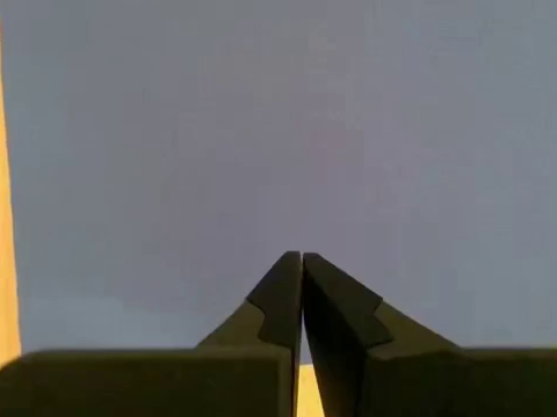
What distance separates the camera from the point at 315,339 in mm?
87

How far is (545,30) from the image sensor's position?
17.8 cm

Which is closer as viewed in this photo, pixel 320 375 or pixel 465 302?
pixel 320 375

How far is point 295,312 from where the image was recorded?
6.9 centimetres

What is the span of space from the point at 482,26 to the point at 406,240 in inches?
4.19

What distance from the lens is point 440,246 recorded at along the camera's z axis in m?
0.177

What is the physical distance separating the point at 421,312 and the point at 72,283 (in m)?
0.159

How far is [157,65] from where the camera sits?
6.46 inches

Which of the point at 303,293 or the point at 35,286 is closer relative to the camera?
the point at 303,293

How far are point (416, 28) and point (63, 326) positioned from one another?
20.8cm

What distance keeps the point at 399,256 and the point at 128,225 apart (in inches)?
4.89

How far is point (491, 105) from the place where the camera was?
0.581 feet

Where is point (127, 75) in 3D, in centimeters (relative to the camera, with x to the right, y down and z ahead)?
(-6.7, -5.9, 16.3)

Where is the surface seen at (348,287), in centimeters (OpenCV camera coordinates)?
(1.5, 1.7, 8.0)

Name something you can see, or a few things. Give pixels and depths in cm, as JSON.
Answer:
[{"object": "blue paper", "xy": [305, 127], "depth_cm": 17.0}]

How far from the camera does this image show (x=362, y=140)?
0.566 feet

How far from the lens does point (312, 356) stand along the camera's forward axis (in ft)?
0.291
